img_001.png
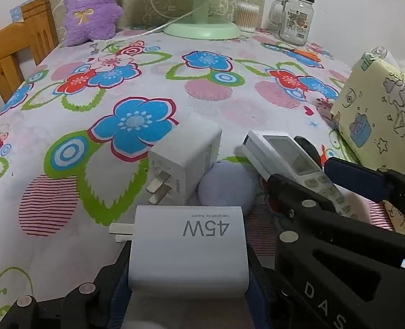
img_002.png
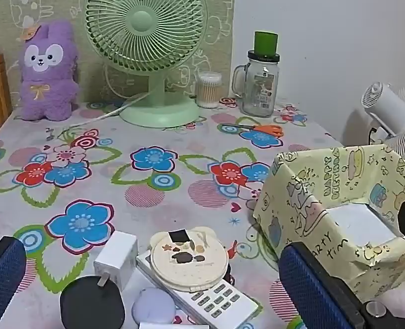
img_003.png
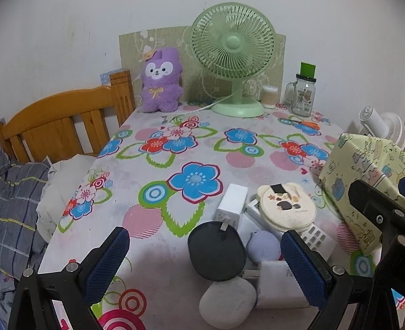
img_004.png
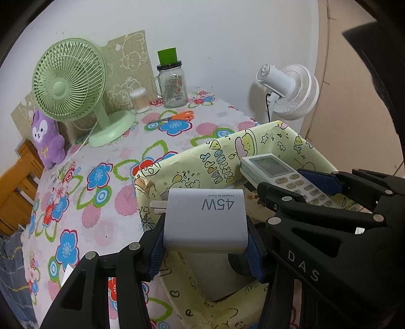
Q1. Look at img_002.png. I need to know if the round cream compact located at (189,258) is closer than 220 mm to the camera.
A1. no

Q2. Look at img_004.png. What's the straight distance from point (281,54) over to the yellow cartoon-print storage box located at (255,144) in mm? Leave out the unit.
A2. 797

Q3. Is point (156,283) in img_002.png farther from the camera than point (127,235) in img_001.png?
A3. yes

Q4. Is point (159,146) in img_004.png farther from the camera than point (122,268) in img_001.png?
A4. yes

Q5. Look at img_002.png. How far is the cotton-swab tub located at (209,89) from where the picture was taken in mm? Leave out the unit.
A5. 686

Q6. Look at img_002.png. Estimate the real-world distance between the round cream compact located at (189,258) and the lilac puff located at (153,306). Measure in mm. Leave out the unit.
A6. 57

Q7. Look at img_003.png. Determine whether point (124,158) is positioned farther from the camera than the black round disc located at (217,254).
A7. yes

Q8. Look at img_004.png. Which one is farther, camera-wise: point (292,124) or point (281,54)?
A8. point (292,124)

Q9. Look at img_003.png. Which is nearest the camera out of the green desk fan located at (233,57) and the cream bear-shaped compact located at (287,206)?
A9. cream bear-shaped compact

